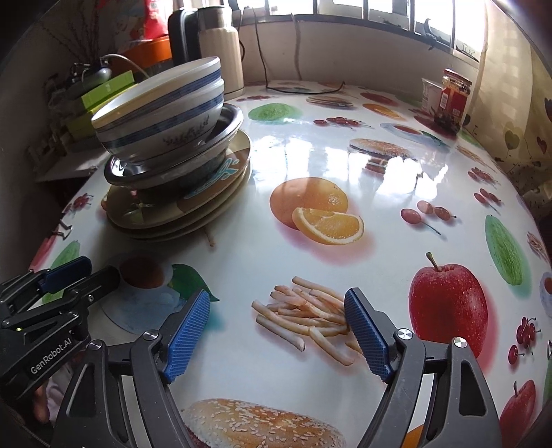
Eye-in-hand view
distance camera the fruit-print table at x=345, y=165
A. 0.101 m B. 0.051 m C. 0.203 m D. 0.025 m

C.

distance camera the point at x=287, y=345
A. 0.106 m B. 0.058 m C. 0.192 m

A.

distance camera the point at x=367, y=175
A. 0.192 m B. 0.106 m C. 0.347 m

A.

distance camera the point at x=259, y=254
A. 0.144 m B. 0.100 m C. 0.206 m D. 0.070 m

A.

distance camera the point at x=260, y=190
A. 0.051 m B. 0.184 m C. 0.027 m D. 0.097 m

B.

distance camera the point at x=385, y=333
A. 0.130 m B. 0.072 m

B.

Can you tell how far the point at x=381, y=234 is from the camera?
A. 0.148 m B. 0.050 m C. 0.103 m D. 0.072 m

A.

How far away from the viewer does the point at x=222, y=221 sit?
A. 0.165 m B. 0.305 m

A.

